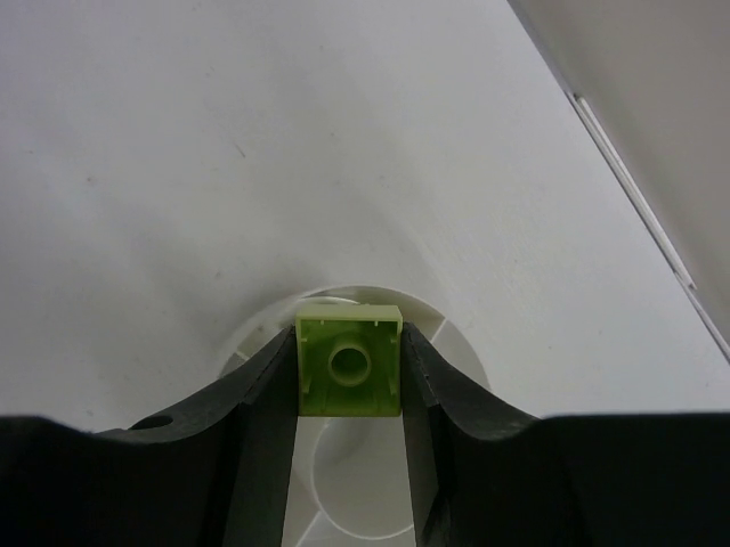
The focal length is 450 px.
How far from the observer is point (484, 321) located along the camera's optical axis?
1.134ft

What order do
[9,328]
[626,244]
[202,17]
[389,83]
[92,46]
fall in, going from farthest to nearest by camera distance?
1. [626,244]
2. [389,83]
3. [202,17]
4. [92,46]
5. [9,328]

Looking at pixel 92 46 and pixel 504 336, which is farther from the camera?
pixel 504 336

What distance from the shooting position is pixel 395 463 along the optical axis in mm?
211

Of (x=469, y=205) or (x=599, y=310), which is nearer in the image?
(x=469, y=205)

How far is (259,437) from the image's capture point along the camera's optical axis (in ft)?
0.29

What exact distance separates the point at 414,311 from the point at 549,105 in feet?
0.91

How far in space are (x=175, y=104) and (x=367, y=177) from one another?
133 millimetres

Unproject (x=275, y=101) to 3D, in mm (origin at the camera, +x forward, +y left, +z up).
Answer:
(302, 62, 118)

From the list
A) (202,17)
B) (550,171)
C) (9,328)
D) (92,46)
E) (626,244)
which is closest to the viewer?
(9,328)

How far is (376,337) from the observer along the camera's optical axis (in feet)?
0.43

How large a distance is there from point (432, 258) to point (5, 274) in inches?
10.28

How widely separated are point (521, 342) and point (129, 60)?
0.34m

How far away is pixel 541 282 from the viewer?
370mm

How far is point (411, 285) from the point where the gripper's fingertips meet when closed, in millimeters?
181

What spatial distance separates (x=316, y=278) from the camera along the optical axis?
0.986ft

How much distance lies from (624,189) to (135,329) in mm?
427

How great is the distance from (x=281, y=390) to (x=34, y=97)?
254 mm

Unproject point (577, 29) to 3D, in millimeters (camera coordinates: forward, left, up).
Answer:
(390, -184, 217)

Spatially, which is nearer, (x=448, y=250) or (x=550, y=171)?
(x=448, y=250)

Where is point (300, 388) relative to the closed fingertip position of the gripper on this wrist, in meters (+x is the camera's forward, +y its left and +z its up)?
(-0.016, 0.014, -0.014)

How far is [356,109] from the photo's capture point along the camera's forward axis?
323 mm

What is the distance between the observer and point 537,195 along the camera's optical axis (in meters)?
0.38

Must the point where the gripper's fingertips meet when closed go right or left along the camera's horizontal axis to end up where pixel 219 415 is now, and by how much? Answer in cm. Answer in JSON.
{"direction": "left", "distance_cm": 2.0}

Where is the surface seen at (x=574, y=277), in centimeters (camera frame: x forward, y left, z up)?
(38.3, -17.7, -0.1)

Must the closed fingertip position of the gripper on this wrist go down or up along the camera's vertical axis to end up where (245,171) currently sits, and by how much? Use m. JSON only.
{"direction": "up", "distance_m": 0.087}

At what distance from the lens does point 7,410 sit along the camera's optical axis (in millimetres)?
234
